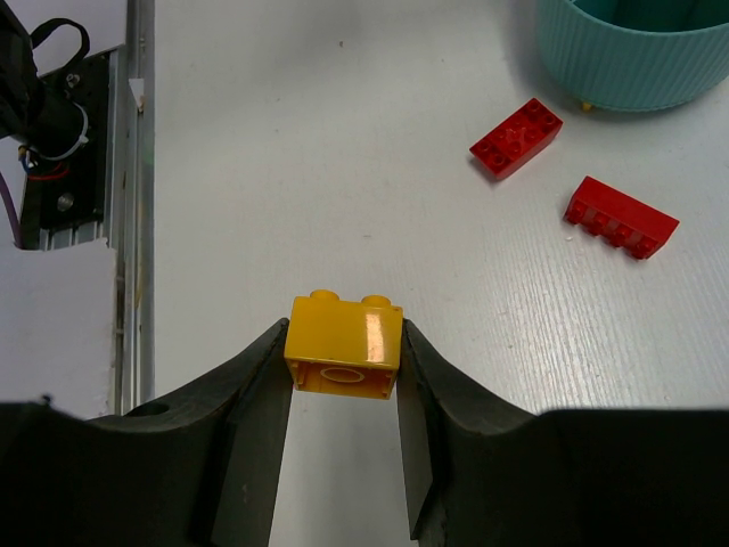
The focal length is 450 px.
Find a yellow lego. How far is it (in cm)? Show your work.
Location: (343, 344)
Opposite edges: (287, 338), (399, 349)
Apparent size = sqrt((399 - 287)^2 + (349 - 338)^2) = 113 px
True size ≈ 3.1 cm
Depth = focal length * true size / apparent size = 450 * 3.1 / 113 = 12.3 cm
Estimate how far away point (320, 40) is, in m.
0.431
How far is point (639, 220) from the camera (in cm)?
28.5
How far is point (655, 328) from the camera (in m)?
0.295
